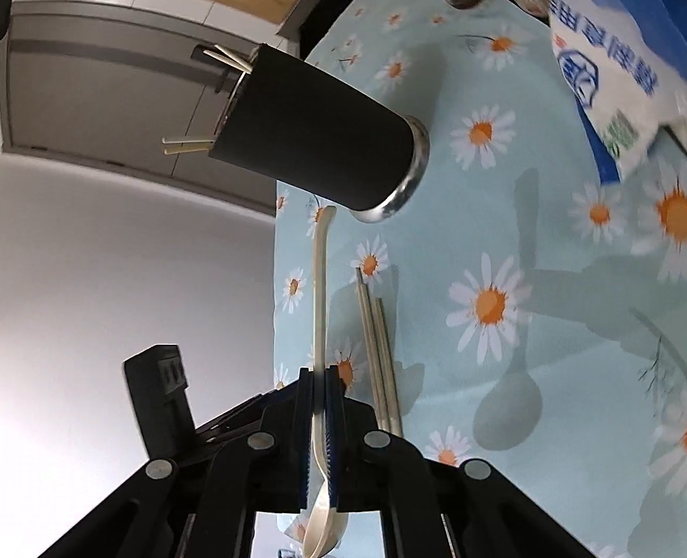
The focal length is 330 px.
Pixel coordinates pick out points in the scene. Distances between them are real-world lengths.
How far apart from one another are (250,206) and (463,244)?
5.686ft

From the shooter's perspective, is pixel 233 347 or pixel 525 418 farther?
pixel 233 347

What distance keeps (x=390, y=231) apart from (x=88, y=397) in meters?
1.34

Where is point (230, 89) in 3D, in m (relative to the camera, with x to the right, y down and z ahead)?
(-0.449, -0.802, 1.128)

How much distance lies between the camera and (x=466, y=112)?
23.6cm

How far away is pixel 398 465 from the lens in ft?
0.22

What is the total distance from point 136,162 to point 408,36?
156.5cm

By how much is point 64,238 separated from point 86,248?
13.9 cm

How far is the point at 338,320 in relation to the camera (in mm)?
324

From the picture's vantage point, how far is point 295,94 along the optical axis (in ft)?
0.67

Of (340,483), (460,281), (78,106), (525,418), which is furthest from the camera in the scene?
(78,106)

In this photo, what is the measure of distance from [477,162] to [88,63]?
1.51m

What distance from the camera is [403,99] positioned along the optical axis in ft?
1.02

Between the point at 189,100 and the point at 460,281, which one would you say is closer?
the point at 460,281

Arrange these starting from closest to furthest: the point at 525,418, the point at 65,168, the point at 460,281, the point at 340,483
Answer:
the point at 340,483 < the point at 525,418 < the point at 460,281 < the point at 65,168

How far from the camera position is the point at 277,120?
0.681ft

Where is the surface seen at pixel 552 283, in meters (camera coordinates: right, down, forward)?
(0.121, 0.001, 0.159)

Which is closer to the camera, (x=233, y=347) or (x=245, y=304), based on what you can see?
(x=233, y=347)

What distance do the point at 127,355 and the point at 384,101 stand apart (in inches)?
53.07

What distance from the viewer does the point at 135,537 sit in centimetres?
3.8

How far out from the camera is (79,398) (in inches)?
35.74

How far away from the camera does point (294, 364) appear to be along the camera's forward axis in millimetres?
377

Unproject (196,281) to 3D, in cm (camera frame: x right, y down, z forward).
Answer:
(-72.0, 0.7, 148.1)
